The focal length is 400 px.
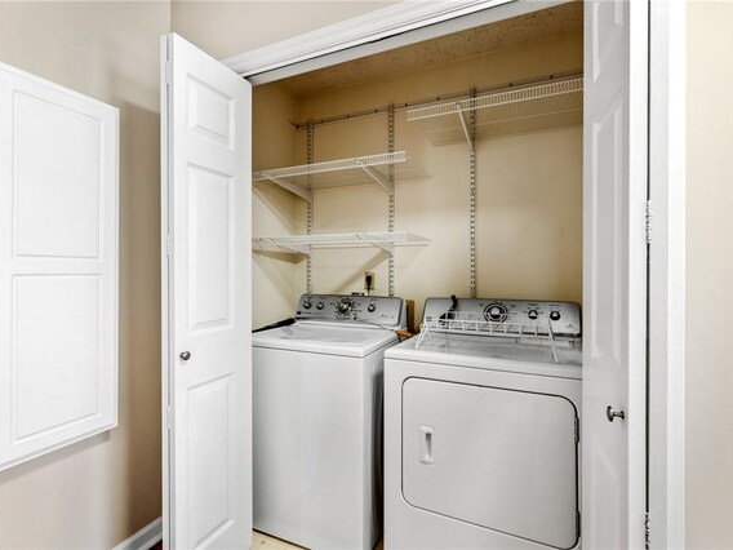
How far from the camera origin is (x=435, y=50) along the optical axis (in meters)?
2.21

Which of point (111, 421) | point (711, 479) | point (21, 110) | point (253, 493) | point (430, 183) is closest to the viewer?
point (711, 479)

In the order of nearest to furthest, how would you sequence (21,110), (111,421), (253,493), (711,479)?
(711,479) < (21,110) < (111,421) < (253,493)

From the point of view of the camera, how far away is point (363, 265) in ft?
8.34

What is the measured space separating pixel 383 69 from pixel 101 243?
1.82 metres

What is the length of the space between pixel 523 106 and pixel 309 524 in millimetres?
2170

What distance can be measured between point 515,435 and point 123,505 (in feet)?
5.23

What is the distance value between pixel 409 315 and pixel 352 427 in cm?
87

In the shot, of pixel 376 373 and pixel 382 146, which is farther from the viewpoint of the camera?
pixel 382 146

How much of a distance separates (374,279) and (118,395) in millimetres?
1466

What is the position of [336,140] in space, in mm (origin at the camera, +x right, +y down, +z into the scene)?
(-204, -901, 2670)

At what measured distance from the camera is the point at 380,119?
99.5 inches

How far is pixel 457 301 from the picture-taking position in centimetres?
208

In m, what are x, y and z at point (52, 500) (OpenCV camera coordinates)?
(-1.10, 0.79, 1.39)

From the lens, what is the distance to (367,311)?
2.26 m

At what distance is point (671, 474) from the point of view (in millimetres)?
721

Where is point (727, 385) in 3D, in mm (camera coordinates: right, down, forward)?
(668, 204, 748)

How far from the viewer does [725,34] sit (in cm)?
75

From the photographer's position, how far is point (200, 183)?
4.87 feet

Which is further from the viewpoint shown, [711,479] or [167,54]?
[167,54]

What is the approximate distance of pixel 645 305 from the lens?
0.75 meters

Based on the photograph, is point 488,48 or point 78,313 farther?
point 488,48

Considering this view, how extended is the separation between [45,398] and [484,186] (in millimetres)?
2171
